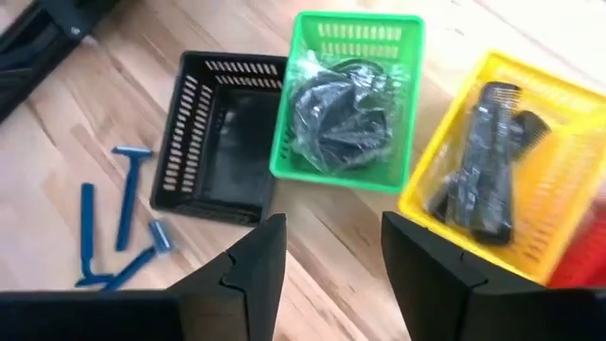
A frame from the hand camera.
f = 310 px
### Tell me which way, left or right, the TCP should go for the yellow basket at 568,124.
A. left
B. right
B.

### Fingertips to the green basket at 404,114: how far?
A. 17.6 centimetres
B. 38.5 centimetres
A.

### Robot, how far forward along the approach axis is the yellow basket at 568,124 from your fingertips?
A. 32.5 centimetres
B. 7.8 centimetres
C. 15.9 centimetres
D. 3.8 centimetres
C.

